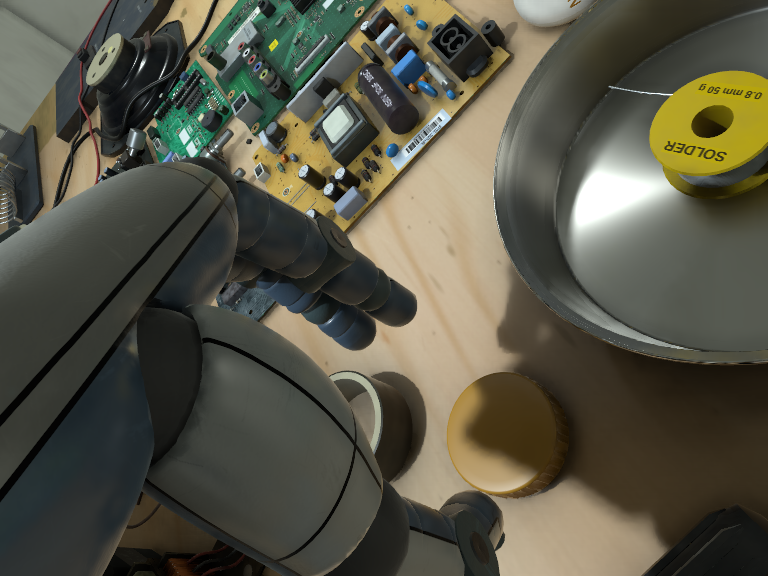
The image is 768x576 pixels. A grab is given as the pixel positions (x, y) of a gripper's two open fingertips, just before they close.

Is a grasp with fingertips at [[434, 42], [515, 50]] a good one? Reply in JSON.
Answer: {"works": true}

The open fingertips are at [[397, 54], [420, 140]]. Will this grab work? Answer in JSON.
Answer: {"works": false, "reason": "blocked"}

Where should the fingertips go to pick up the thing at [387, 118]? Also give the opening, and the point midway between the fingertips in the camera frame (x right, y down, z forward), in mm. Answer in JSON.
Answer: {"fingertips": [[442, 130], [472, 4]], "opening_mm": 78, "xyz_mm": [39, -116, 312]}

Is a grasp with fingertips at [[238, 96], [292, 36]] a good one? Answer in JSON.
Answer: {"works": true}

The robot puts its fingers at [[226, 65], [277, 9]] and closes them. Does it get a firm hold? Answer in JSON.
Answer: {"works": false, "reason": "misses"}

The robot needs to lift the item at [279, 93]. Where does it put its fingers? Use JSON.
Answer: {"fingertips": [[254, 90], [283, 54]]}

